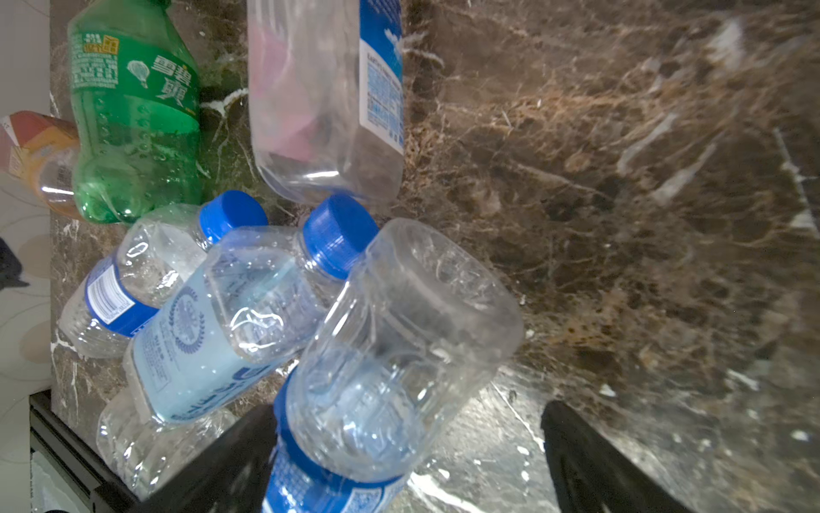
(1) which direction should the gripper slide sideways so it gets closer to the blue cap located at (340, 228)?
Solution: left
(2) For the blue-labelled bottle located at (246, 312) to come in line with the fixed gripper, does it have to move right? Return a boolean.
Solution: true
(3) If the gripper has to avoid the blue cap located at (340, 228), which way should it move vertically in the image, up or down?
Solution: down
(4) Can you tell me whether moving the gripper 3 centimetres forward would leave its fingertips short of the blue cap located at (340, 228)? Return a boolean.
Solution: true
(5) Would the gripper fingertips undershoot the blue-labelled bottle located at (246, 312) given a forward move of 2 centimetres? Return a boolean.
Solution: true
(6) To reach the blue-labelled bottle located at (246, 312), which vertical direction in the picture must the blue cap located at (340, 228) travel?
Solution: down
